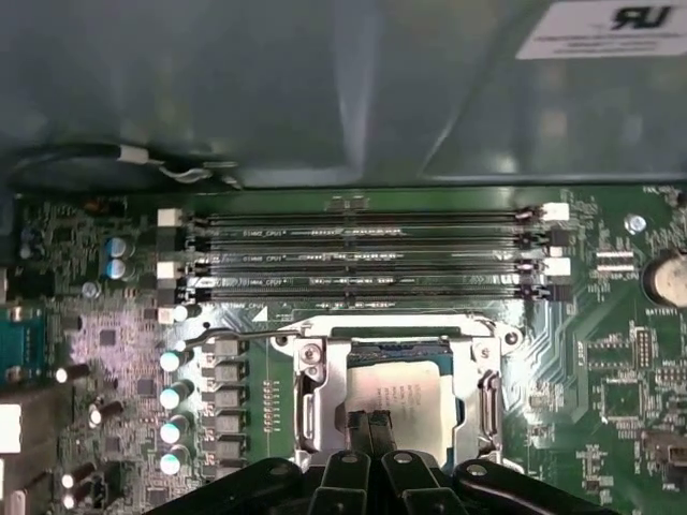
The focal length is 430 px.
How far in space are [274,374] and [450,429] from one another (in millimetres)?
74

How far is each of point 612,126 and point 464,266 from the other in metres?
0.07

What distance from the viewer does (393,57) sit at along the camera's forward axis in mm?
77

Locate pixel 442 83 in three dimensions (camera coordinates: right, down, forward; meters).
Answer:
(0.021, -0.037, 0.087)

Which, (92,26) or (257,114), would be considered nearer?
(92,26)

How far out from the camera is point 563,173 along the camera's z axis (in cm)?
16.5

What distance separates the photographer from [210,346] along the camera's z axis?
0.579 feet

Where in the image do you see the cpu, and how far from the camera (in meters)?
(413,399), 0.166 meters

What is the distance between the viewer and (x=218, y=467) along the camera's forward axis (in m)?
0.17

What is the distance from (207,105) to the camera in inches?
4.02

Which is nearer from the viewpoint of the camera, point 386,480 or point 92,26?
point 92,26

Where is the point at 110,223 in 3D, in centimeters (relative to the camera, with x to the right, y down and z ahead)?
(-9.9, -1.7, 18.0)

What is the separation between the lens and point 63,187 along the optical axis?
15.6cm

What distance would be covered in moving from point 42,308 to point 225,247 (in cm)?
8.4

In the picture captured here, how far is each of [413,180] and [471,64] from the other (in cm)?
9.2

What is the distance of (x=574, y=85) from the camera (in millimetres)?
87

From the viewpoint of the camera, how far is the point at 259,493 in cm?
9.8

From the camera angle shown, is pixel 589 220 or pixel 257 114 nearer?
pixel 257 114
